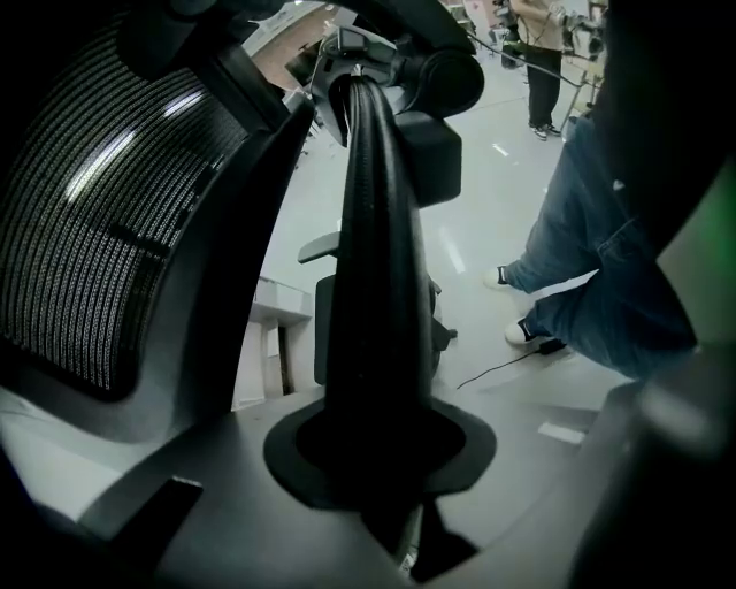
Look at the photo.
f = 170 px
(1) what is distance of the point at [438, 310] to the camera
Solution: Its depth is about 103.0 centimetres.
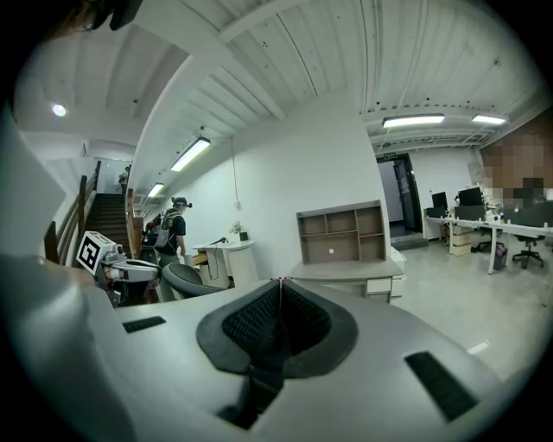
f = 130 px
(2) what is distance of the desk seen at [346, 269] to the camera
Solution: Its depth is about 115.0 centimetres.
